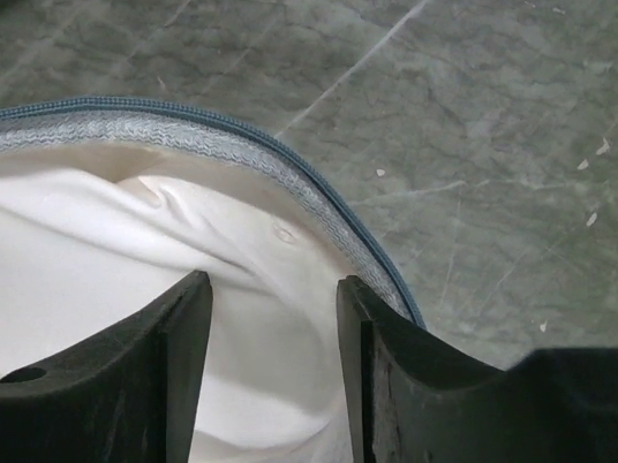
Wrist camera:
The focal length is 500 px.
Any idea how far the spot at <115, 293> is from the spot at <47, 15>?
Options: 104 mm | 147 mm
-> 147 mm
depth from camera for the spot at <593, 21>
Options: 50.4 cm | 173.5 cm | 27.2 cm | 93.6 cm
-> 27.2 cm
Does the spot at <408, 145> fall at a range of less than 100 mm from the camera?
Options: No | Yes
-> No
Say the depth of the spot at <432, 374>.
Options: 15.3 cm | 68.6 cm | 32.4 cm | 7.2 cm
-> 7.2 cm
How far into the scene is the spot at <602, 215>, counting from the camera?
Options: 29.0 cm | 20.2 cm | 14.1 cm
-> 29.0 cm
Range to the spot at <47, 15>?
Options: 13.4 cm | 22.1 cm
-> 22.1 cm
